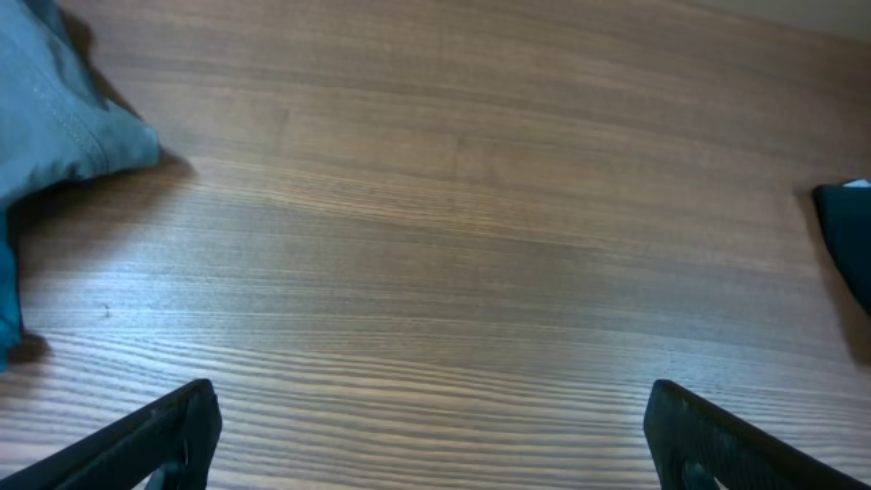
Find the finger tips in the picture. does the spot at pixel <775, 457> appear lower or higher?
lower

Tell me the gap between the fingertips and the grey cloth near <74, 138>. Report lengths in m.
0.339

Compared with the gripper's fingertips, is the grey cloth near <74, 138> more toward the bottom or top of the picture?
top

